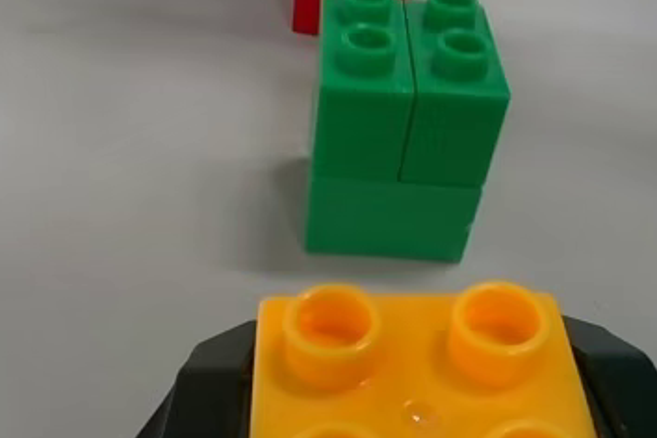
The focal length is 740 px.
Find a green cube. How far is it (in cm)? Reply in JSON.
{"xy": [464, 95], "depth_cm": 11.5}
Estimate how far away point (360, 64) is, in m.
0.116
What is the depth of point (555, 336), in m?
0.076
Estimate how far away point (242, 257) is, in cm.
13.6
